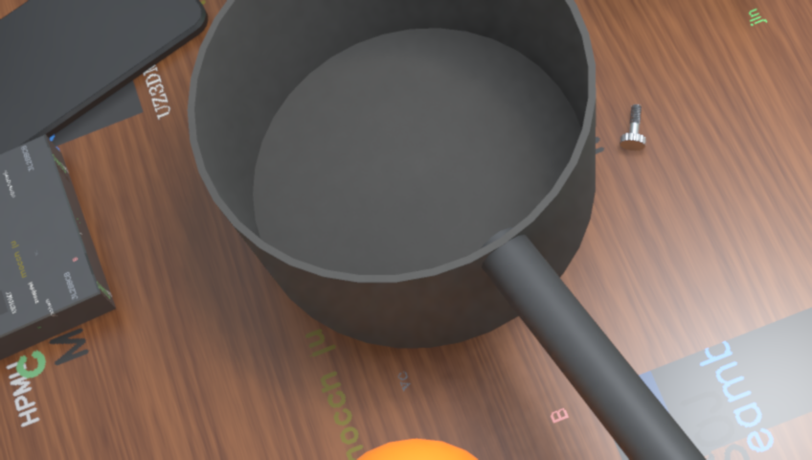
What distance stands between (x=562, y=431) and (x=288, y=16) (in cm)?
22.4

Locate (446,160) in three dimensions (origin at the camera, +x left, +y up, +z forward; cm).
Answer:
(-1.9, 3.3, 68.6)

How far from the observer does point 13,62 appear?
73.6 centimetres

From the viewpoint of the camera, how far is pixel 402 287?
0.575 metres

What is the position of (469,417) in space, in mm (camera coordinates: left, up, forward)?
(-28, -82, 643)

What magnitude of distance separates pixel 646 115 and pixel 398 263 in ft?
0.444

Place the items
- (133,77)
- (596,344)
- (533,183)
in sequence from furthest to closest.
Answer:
(133,77), (533,183), (596,344)

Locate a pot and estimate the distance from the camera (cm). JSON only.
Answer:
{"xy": [419, 175], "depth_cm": 68.5}

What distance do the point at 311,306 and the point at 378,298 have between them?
5.9 cm

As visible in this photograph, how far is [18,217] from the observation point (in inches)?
26.99

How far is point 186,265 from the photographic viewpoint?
690 mm

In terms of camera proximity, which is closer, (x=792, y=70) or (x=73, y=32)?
(x=792, y=70)

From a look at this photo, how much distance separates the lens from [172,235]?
2.285 ft

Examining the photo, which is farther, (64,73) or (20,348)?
(64,73)

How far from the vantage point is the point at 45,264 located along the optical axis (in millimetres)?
674

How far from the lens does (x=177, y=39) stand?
0.728m

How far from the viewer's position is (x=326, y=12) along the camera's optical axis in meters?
0.683

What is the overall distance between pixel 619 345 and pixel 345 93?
0.593 feet
